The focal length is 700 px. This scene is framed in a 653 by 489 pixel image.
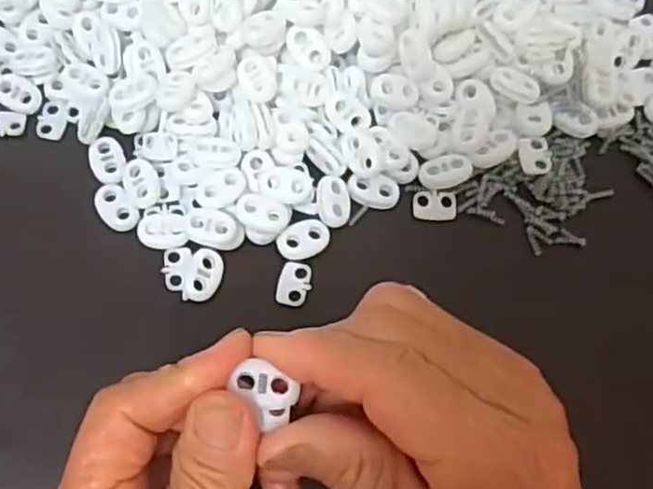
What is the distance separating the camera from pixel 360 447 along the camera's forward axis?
0.653ft

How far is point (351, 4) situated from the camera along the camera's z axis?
30.6cm

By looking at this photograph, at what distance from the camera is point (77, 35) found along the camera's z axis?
0.998 feet

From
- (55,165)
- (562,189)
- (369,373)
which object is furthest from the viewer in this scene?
(562,189)

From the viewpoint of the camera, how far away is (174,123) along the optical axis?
296mm

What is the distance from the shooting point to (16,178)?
0.941 ft

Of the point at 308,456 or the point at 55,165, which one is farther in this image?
the point at 55,165

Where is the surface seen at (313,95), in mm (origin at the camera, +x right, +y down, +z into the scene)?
(-7, -64, 302)

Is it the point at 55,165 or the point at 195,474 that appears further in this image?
the point at 55,165

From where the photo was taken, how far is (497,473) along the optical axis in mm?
175

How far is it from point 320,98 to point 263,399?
0.147 metres

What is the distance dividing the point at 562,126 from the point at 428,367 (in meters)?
0.174

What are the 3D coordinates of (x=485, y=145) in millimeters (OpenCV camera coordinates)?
(67, -43, 314)

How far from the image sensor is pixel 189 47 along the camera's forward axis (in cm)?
29.0

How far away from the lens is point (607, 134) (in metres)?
0.330

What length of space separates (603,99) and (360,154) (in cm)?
11.4

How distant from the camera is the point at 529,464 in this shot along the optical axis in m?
0.174

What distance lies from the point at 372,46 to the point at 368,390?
166 millimetres

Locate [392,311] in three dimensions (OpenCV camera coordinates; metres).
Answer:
(0.019, 0.020, 0.215)

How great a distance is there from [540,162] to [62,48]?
21.7cm

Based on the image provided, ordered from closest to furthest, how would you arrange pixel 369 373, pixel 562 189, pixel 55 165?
pixel 369 373, pixel 55 165, pixel 562 189

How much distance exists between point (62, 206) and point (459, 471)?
194 mm

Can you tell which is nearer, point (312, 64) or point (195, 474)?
point (195, 474)
